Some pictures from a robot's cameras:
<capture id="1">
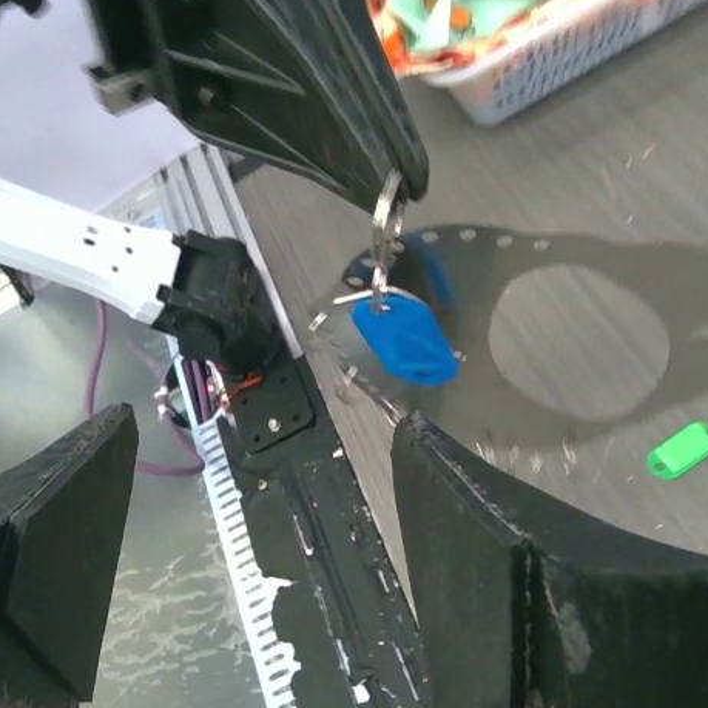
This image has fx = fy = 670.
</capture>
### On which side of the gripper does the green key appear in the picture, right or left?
right

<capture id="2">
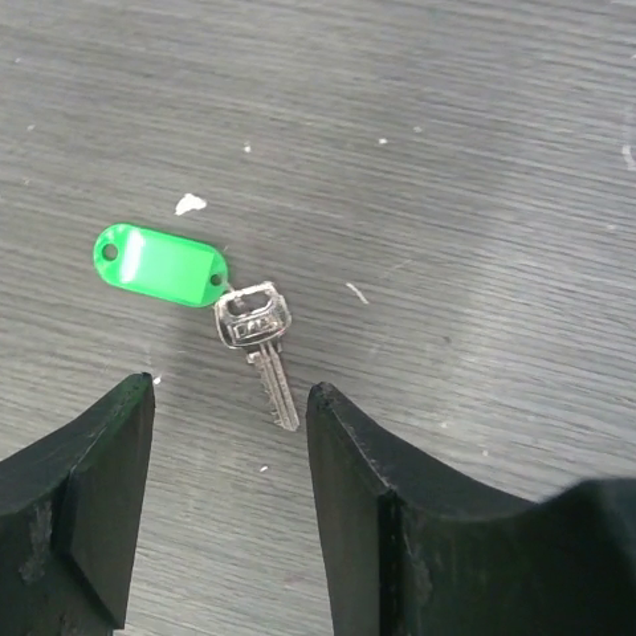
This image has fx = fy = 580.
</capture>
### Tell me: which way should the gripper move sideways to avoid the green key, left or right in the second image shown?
right

